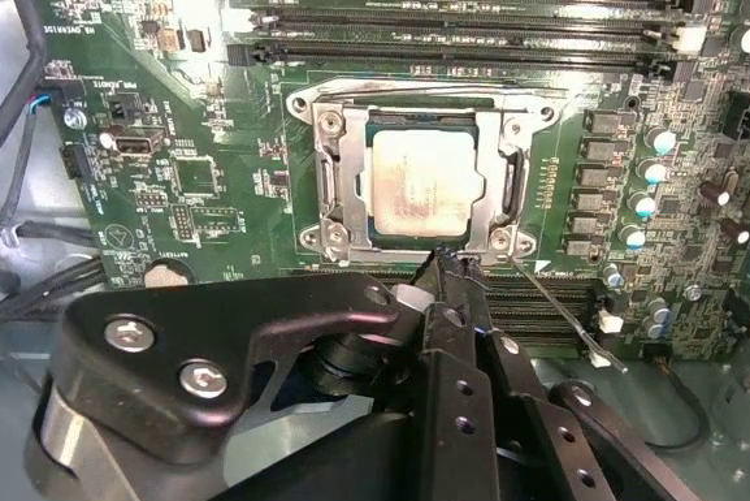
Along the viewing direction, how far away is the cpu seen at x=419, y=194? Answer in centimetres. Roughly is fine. 21 centimetres.
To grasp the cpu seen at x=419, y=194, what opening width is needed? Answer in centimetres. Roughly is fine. My estimate is 4 centimetres.
